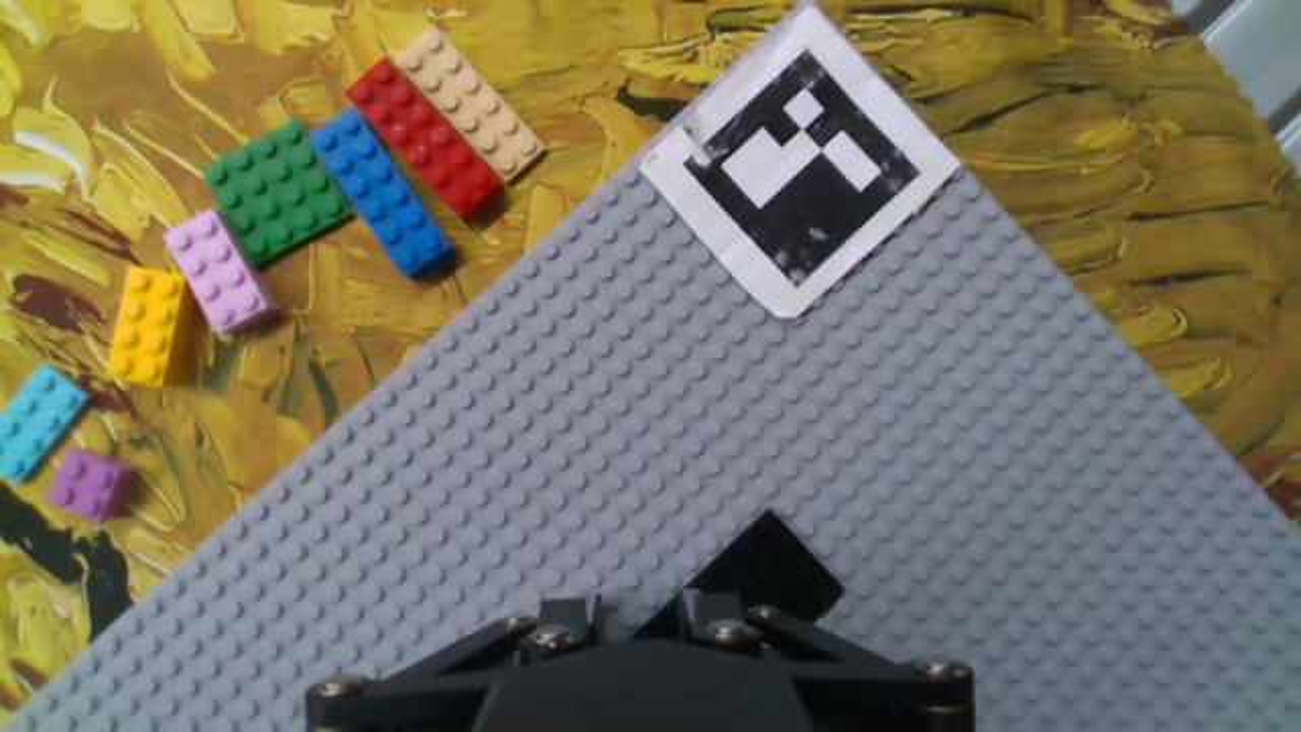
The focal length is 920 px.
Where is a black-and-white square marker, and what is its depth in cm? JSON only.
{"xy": [797, 163], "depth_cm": 27.5}
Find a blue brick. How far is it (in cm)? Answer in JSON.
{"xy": [354, 155], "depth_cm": 26.4}
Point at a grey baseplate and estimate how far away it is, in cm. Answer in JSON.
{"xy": [1054, 545], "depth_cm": 27.4}
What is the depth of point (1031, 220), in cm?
27.8
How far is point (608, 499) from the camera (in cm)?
27.0
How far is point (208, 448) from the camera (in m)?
0.270
